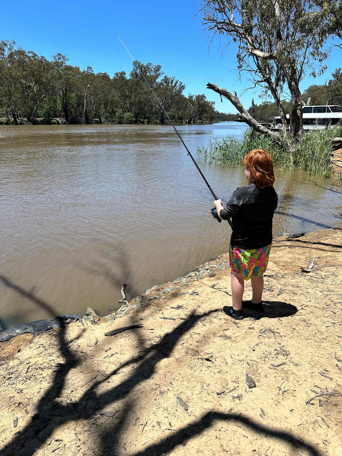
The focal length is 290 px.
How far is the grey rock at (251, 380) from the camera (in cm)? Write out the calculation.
Edges: (246, 372), (254, 387)
Real size ≈ 12.3 cm
Apparent size = √((254 - 246)² + (387 - 372)²) = 17 px
Depth = focal length × real size / apparent size = 290 × 12.3 / 17 = 209.8 cm
